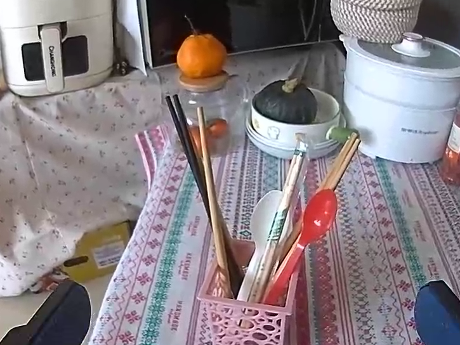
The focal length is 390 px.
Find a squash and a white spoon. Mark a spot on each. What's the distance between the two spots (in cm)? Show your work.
Squash: pixel (285, 100), depth ≈ 62.0 cm
White spoon: pixel (264, 209), depth ≈ 35.1 cm
Gap in the image plane ≈ 15.5 cm
Depth gap = 62.0 − 35.1 = 26.9 cm
Straight-line distance = √(gap in the image plane² + depth gap²) = √(15.5² + 26.9²) = 31.0 cm
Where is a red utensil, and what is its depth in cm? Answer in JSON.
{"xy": [321, 209], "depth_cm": 31.4}
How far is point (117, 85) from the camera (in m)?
0.715
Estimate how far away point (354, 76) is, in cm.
61.8
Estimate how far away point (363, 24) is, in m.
0.610
